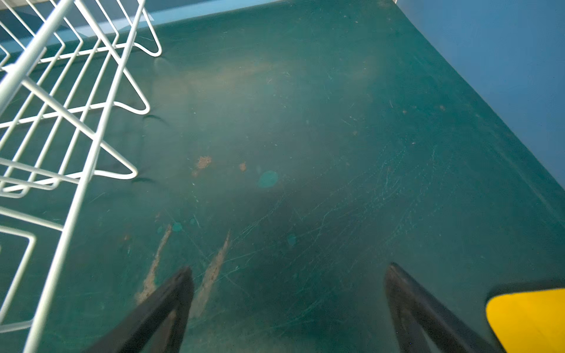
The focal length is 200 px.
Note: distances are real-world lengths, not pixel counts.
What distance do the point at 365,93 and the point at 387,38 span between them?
4.21 inches

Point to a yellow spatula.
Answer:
[526, 320]

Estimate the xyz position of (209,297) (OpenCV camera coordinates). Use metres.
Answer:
(-0.054, 0.093, 0.143)

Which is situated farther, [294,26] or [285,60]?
[294,26]

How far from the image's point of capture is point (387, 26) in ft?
0.939

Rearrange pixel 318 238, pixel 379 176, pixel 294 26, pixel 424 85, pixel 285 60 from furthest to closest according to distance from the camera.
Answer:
1. pixel 294 26
2. pixel 285 60
3. pixel 424 85
4. pixel 379 176
5. pixel 318 238

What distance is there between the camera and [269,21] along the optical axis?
1.019 ft

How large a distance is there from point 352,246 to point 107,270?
0.193 m

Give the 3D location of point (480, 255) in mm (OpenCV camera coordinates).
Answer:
(143, 65, 144)

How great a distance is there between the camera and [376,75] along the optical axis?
23.9 cm

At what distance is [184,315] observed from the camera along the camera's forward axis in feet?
0.288

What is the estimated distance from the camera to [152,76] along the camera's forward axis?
0.264 metres

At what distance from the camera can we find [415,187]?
0.563ft

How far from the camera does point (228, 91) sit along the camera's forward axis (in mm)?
242

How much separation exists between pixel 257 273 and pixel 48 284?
110 millimetres

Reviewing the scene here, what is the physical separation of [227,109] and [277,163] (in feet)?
0.296

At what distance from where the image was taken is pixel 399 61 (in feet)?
0.815

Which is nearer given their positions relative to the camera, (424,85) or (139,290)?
(139,290)
